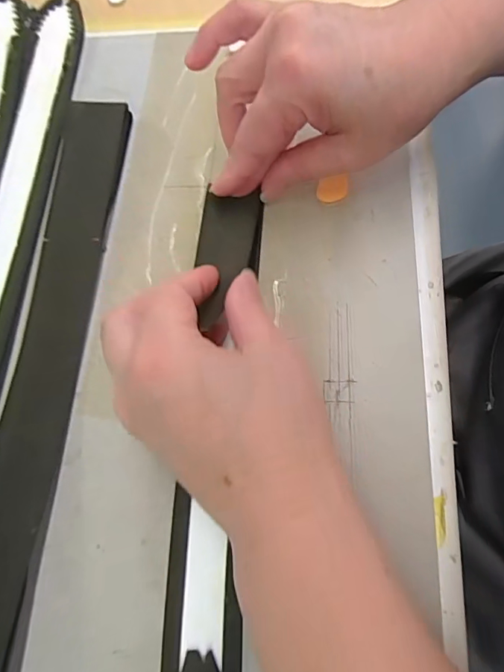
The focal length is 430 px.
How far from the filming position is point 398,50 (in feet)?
0.620

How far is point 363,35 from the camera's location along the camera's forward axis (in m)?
0.192

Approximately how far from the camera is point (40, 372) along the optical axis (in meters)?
0.262

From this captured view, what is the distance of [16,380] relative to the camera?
0.258 metres

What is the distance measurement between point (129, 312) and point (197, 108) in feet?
0.597

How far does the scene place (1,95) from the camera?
0.340 meters

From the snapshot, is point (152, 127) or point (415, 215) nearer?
point (415, 215)

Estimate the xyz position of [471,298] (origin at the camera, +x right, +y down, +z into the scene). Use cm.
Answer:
(21.1, -3.5, 37.8)

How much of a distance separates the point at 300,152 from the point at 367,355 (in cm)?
11.6

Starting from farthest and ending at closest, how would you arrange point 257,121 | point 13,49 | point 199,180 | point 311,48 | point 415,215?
point 13,49 → point 199,180 → point 415,215 → point 257,121 → point 311,48

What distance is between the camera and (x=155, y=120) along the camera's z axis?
0.318 metres

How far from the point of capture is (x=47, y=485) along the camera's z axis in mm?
234

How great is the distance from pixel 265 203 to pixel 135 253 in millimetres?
84

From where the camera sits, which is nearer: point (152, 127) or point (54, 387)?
point (54, 387)

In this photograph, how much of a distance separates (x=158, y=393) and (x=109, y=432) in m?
0.094

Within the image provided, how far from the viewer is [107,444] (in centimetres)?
24.0

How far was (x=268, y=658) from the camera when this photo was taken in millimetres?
145

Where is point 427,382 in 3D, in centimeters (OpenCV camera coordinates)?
(9.3, 2.5, 20.9)

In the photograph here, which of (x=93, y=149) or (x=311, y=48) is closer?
(x=311, y=48)

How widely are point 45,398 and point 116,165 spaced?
0.158m

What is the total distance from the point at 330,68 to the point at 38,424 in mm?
225

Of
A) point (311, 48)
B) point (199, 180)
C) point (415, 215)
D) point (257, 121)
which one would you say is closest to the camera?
point (311, 48)

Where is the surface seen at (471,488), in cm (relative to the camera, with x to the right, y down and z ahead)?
(17.8, 12.3, 31.4)
